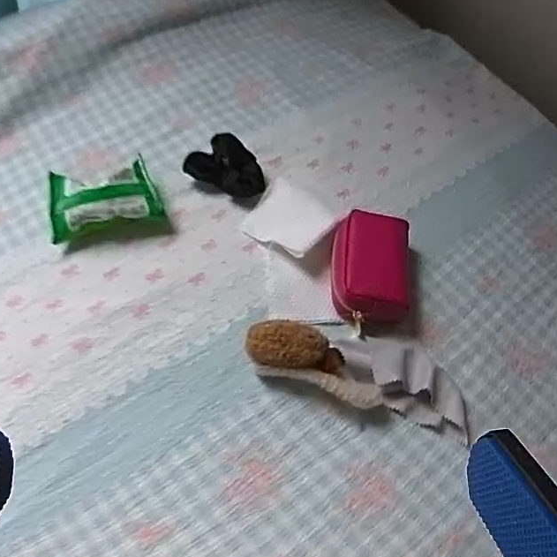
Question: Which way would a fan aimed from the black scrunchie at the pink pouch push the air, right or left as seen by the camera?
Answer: right

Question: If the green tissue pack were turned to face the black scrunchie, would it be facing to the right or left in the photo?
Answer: right

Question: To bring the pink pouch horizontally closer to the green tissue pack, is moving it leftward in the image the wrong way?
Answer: no

